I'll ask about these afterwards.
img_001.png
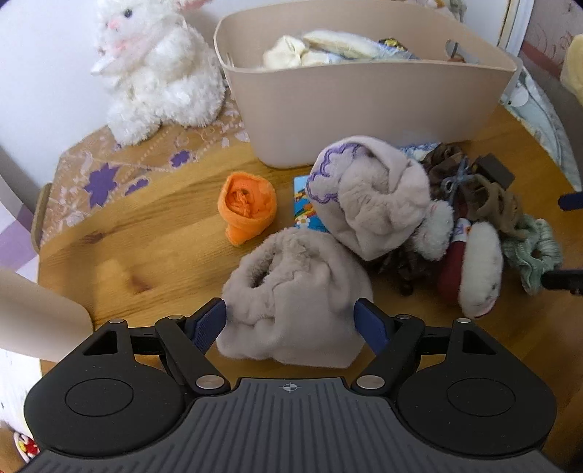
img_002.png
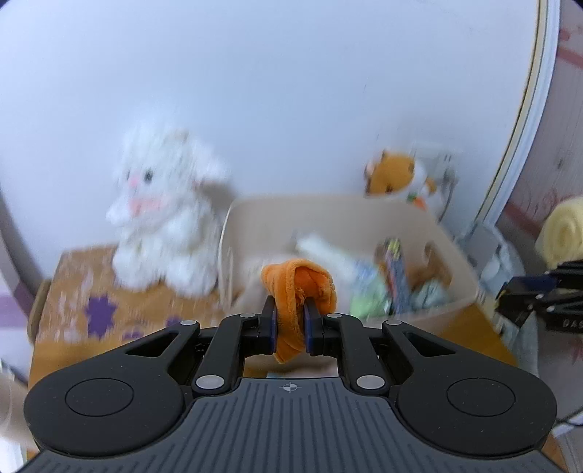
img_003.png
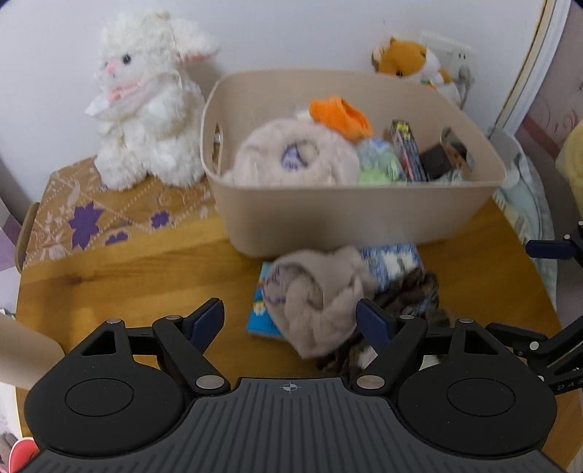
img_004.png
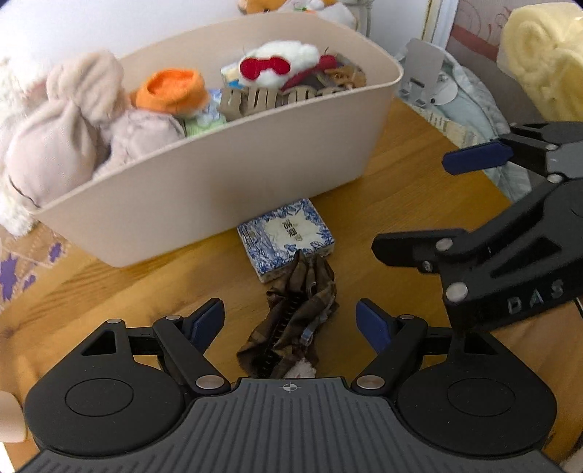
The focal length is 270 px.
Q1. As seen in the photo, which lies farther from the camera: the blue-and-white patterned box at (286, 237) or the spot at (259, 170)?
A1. blue-and-white patterned box at (286, 237)

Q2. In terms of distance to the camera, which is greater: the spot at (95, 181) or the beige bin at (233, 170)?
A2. beige bin at (233, 170)

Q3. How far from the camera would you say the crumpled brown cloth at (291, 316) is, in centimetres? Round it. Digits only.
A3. 16

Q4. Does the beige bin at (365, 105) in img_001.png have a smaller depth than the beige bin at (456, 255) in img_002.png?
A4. yes

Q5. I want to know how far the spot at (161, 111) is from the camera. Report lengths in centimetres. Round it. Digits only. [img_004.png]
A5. 15

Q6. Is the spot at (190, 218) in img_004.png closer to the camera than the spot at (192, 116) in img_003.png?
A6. yes

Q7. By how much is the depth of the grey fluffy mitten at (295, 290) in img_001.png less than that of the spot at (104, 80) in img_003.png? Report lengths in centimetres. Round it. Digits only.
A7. 8

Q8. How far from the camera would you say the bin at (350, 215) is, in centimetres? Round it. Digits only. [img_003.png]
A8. 21

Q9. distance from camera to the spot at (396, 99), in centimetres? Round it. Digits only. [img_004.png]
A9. 33

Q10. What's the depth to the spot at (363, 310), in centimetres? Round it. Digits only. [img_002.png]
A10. 29

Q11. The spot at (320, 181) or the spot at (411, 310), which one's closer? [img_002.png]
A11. spot at (411, 310)

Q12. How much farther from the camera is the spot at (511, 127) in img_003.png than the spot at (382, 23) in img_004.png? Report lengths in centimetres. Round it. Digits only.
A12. 11

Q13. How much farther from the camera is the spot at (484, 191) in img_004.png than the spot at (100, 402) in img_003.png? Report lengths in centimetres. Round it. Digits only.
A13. 21

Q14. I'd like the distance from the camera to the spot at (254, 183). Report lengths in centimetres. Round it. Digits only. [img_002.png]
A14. 44

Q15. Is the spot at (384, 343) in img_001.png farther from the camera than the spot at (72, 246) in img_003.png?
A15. no

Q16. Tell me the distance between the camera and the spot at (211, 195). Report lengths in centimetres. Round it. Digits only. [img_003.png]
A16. 32

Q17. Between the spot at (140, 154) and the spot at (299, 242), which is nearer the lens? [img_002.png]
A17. spot at (140, 154)

